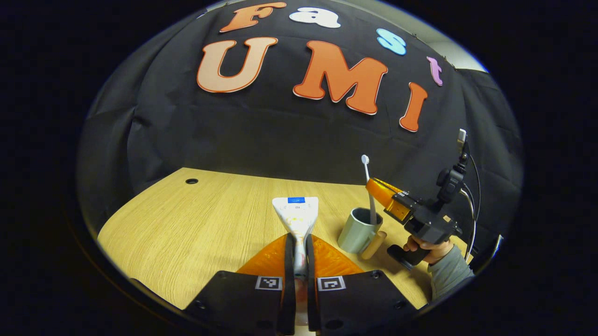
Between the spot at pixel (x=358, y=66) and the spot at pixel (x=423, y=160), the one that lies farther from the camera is the spot at pixel (x=423, y=160).
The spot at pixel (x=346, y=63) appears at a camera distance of 42 cm.
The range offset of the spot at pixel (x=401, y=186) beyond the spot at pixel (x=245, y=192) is 30 cm.
